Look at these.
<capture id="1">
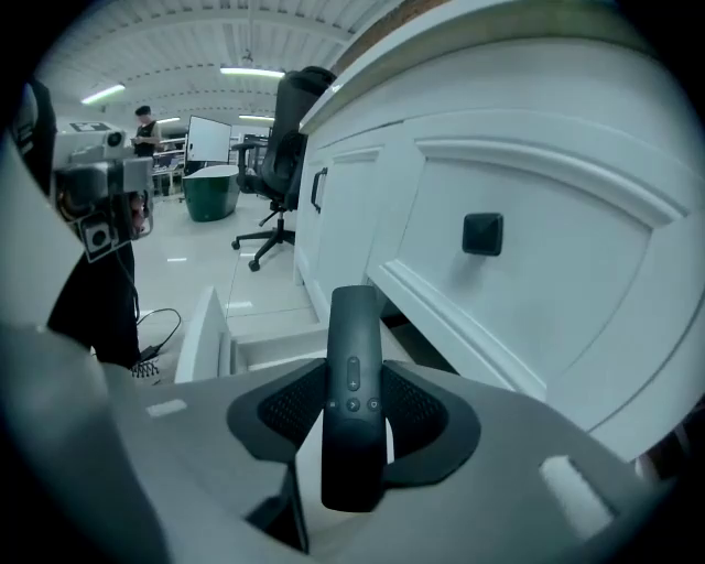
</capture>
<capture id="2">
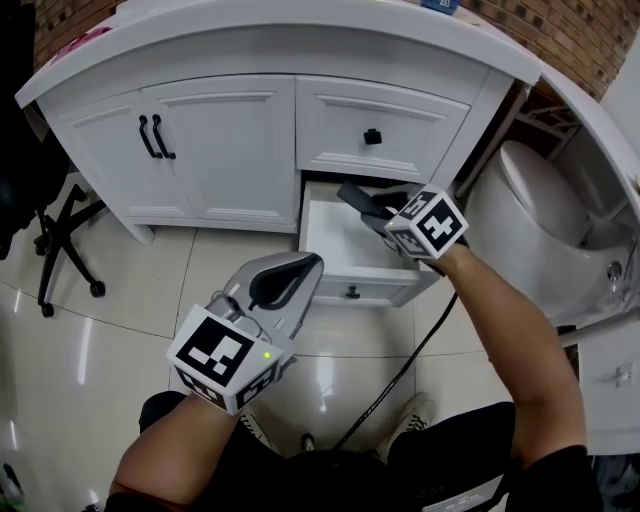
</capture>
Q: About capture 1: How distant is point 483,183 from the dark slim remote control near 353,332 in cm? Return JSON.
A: {"result_cm": 14.8}
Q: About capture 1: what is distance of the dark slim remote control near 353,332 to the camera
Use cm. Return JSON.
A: {"result_cm": 10.8}
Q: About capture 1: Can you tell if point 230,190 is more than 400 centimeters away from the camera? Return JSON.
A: {"result": false}
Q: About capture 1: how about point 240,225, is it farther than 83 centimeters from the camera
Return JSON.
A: {"result": true}
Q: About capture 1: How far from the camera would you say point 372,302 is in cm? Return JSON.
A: {"result_cm": 12.0}
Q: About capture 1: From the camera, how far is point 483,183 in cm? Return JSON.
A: {"result_cm": 9.7}
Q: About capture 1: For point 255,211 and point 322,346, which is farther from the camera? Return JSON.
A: {"result": "point 255,211"}
